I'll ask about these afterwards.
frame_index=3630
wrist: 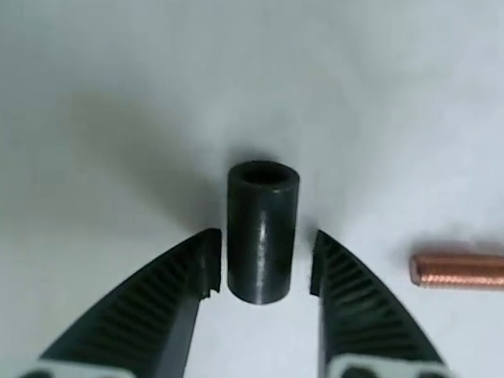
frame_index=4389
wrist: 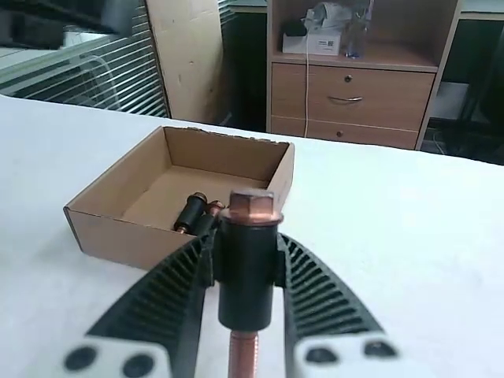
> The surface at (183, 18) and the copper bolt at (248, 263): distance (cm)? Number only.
167.2
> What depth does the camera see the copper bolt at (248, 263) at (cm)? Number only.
12.5
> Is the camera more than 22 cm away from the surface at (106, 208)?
yes
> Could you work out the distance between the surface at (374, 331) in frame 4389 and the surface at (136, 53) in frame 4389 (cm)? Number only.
143.6
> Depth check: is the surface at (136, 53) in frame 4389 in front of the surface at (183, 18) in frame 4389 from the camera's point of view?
yes
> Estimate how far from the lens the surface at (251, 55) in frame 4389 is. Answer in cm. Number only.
208.7
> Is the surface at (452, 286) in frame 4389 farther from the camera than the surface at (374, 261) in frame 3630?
yes
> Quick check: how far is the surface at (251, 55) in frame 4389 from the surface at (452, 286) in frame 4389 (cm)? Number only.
201.1
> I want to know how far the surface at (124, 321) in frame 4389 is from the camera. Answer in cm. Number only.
8.6
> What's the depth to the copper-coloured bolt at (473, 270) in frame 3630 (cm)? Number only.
12.2
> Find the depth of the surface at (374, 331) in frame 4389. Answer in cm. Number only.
8.2
